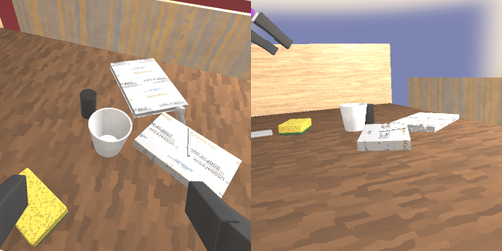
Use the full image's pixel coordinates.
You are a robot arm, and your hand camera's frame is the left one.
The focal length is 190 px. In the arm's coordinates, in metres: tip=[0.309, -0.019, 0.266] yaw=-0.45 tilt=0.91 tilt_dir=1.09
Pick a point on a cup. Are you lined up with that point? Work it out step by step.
Cup: at (109, 130)
Spot straight below the gripper: (97, 244)
Gap right in the picture: about 0.014 m
Gap up in the picture: about 0.221 m
Picture right, in the arm's axes = (cos(yaw), sin(yaw)) = (cos(-0.45), sin(-0.45)) = (0.900, -0.435)
Picture up, in the arm's axes = (-sin(yaw), cos(yaw)) = (0.435, 0.900)
Move = gap right * picture right + gap up * picture up = 0.014 * (0.900, -0.435) + 0.221 * (0.435, 0.900) = (0.109, 0.193) m
Target = tip + move = (0.309, -0.019) + (0.109, 0.193) = (0.418, 0.174) m
Length of the move = sqrt(0.109^2 + 0.193^2) = 0.222 m
Lined up (within 0.02 m)? 0.222 >= 0.02, so no
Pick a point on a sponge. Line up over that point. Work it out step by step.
Sponge: at (40, 210)
Spot straight below the gripper: (97, 244)
Gap right in the picture: about -0.097 m
Gap up in the picture: about 0.039 m
Picture right, in the arm's axes = (cos(yaw), sin(yaw)) = (cos(-0.45), sin(-0.45)) = (0.900, -0.435)
Picture up, in the arm's axes = (-sin(yaw), cos(yaw)) = (0.435, 0.900)
Move = gap right * picture right + gap up * picture up = -0.097 * (0.900, -0.435) + 0.039 * (0.435, 0.900) = (-0.070, 0.077) m
Target = tip + move = (0.309, -0.019) + (-0.070, 0.077) = (0.239, 0.058) m
Length of the move = sqrt((-0.070)^2 + 0.077^2) = 0.104 m
Lined up to begin with (within 0.02 m)? 0.104 >= 0.02, so no
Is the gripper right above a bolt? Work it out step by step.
Bolt: at (179, 114)
Spot straight below the gripper: (97, 244)
Gap right in the picture: about 0.190 m
Gap up in the picture: about 0.286 m
Picture right, in the arm's axes = (cos(yaw), sin(yaw)) = (cos(-0.45), sin(-0.45)) = (0.900, -0.435)
Picture up, in the arm's axes = (-sin(yaw), cos(yaw)) = (0.435, 0.900)
Move = gap right * picture right + gap up * picture up = 0.190 * (0.900, -0.435) + 0.286 * (0.435, 0.900) = (0.295, 0.175) m
Target = tip + move = (0.309, -0.019) + (0.295, 0.175) = (0.604, 0.156) m
Length of the move = sqrt(0.295^2 + 0.175^2) = 0.343 m
Lined up (within 0.02 m)? 0.343 >= 0.02, so no
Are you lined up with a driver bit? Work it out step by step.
Driver bit: at (189, 142)
Spot straight below the gripper: (97, 244)
Gap right in the picture: about 0.185 m
Gap up in the picture: about 0.194 m
Picture right, in the arm's axes = (cos(yaw), sin(yaw)) = (cos(-0.45), sin(-0.45)) = (0.900, -0.435)
Picture up, in the arm's axes = (-sin(yaw), cos(yaw)) = (0.435, 0.900)
Move = gap right * picture right + gap up * picture up = 0.185 * (0.900, -0.435) + 0.194 * (0.435, 0.900) = (0.251, 0.094) m
Target = tip + move = (0.309, -0.019) + (0.251, 0.094) = (0.560, 0.075) m
Length of the move = sqrt(0.251^2 + 0.094^2) = 0.268 m
Lined up (within 0.02 m)? 0.268 >= 0.02, so no
